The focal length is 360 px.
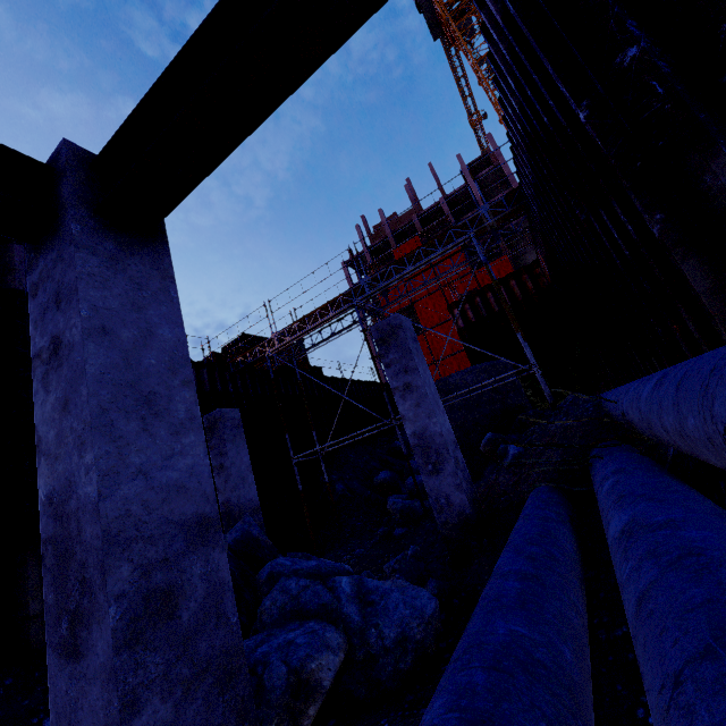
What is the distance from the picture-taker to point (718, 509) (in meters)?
1.87

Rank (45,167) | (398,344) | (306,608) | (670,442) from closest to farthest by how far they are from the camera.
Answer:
1. (45,167)
2. (670,442)
3. (306,608)
4. (398,344)

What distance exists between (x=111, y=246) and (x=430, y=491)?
536 cm

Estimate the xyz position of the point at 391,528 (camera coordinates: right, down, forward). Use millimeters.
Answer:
(834, 4760, 10469)

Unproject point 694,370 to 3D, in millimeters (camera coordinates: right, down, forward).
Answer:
(1612, 36, 1764)

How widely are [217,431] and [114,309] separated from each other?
7130 mm

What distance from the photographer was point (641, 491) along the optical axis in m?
2.29

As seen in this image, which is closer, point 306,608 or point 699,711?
point 699,711

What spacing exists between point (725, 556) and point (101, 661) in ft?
7.93

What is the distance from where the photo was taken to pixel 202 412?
501 inches

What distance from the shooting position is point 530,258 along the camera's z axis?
42.6m

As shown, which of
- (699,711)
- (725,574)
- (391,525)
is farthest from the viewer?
(391,525)

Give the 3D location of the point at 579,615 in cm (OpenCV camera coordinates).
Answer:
(139, 163, 234)

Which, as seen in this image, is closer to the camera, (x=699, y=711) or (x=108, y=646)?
(x=699, y=711)

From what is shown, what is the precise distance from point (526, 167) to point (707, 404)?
7.50 m

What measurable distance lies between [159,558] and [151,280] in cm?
166

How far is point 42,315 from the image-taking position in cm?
215

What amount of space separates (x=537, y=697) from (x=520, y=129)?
7.77m

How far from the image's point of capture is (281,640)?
328 cm

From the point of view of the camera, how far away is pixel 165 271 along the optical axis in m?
2.50

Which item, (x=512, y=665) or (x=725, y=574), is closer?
(x=725, y=574)

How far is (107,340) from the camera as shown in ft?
6.48

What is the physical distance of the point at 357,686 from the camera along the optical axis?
340 centimetres
